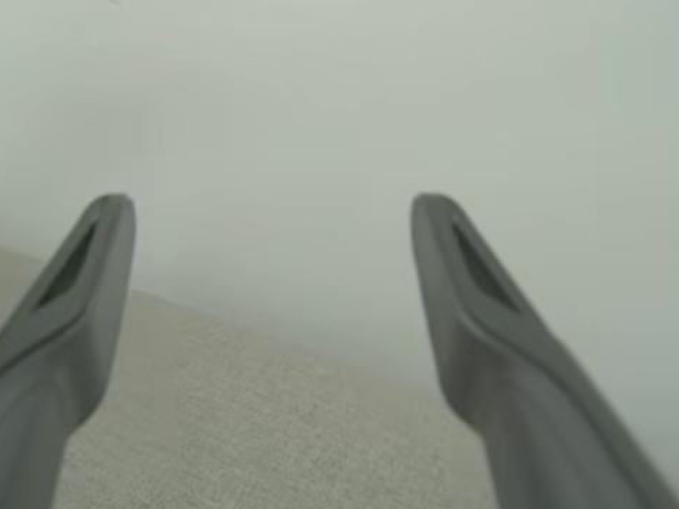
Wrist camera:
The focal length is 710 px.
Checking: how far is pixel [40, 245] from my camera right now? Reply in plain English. Pixel [40, 245] is at a depth of 71.5 cm.
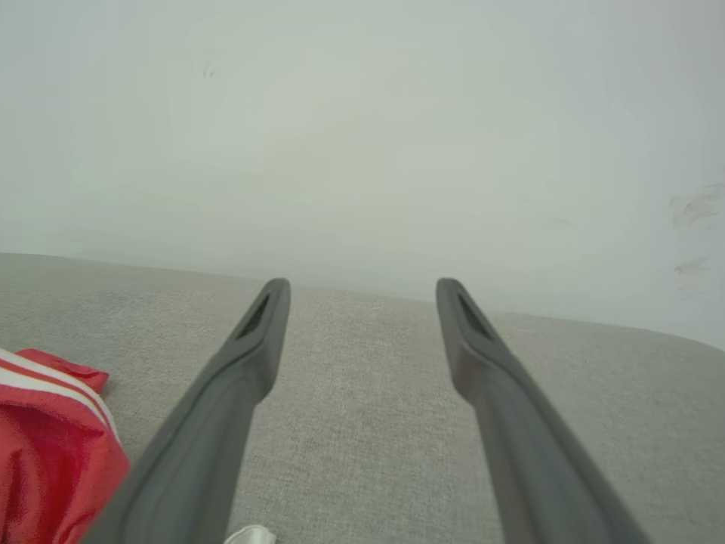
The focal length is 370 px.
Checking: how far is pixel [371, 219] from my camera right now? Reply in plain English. Pixel [371, 219] is at a depth of 60.8 cm.
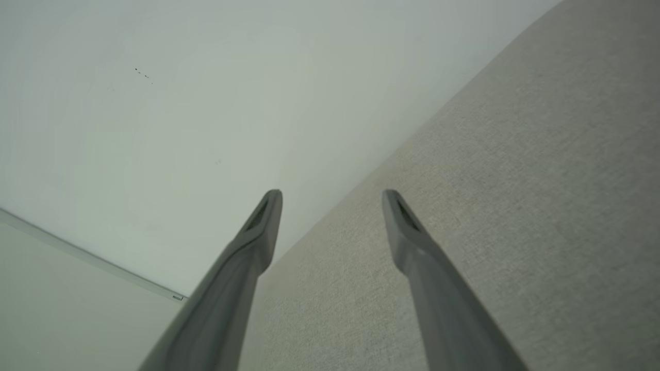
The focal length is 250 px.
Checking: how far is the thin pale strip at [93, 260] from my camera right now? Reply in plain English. The thin pale strip at [93, 260] is at a depth of 88.3 cm.
